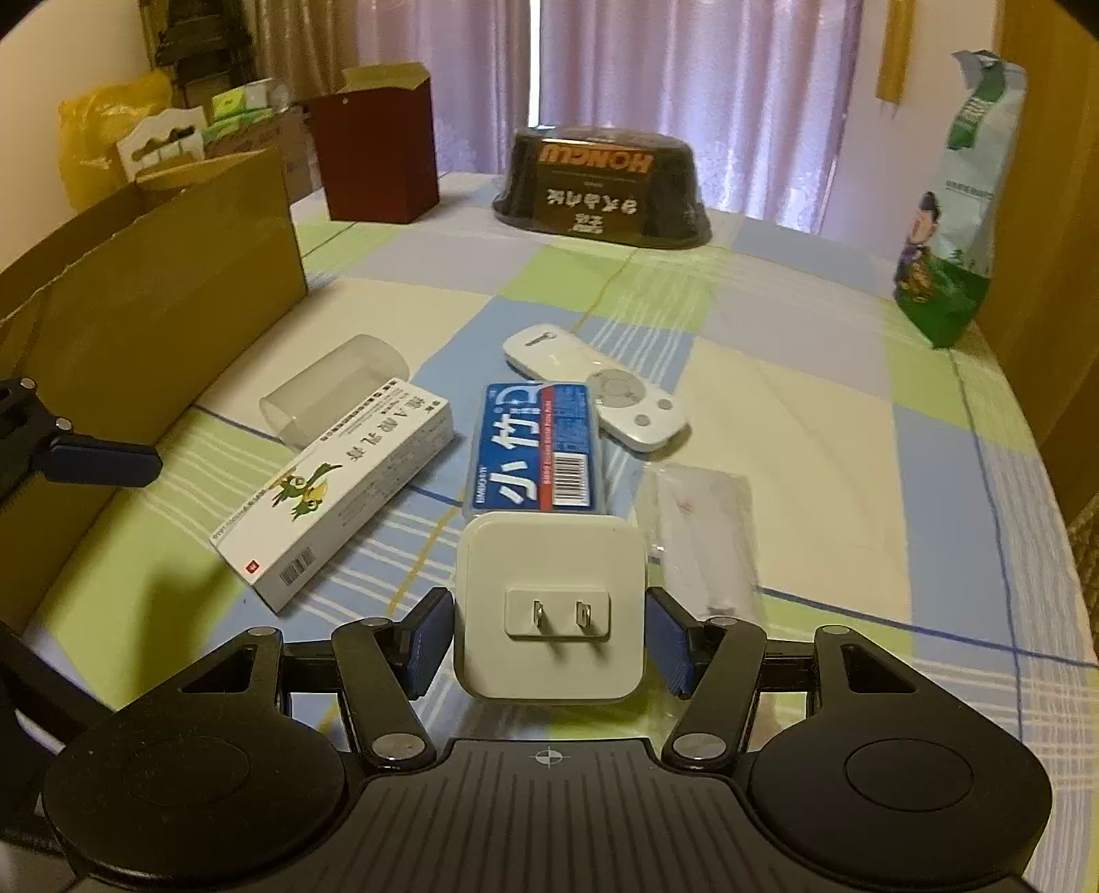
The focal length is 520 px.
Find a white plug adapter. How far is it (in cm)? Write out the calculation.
Location: (547, 590)
Opposite edges: (548, 701), (551, 514)
Span in pixels = sqrt((551 - 548)**2 + (701 - 514)**2) = 187 px
True span ~ 5.1 cm
Depth = focal length * true span / span in pixels = 520 * 5.1 / 187 = 14.2 cm
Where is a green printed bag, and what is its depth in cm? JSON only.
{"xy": [944, 268], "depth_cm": 29.7}
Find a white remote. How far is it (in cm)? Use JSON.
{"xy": [635, 411], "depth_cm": 25.5}
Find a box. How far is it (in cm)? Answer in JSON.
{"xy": [280, 538], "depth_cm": 18.7}
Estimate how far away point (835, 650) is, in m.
0.079
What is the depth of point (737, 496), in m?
0.230
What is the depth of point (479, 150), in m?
1.315
